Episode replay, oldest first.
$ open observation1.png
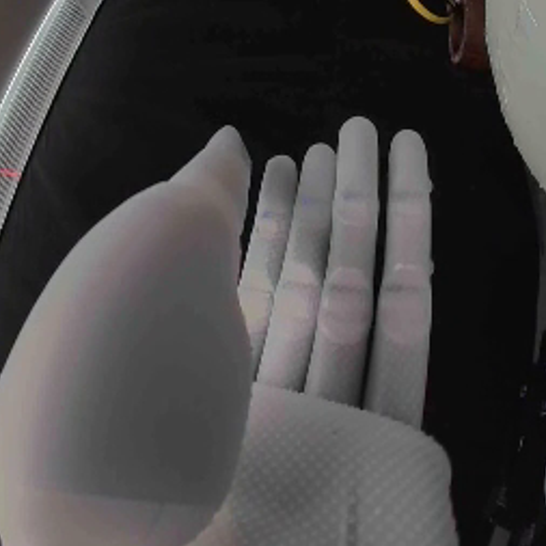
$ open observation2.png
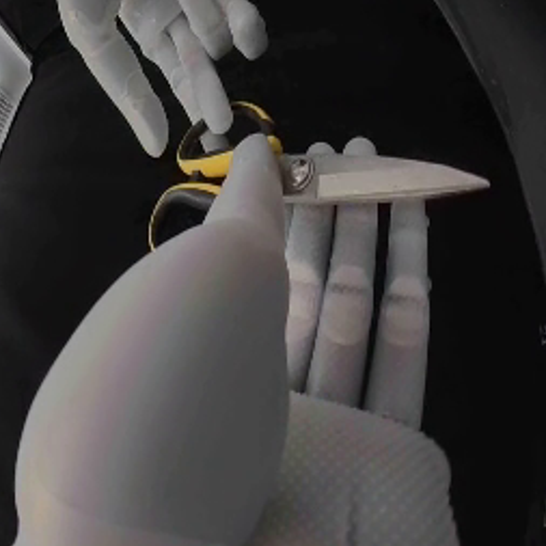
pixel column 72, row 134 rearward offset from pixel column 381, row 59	21 cm
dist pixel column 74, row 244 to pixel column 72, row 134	38 cm
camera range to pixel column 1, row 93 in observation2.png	89 cm
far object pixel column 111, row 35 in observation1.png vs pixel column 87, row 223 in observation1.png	pixel column 111, row 35 in observation1.png
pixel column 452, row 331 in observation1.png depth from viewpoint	53 cm
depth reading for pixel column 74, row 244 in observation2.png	64 cm
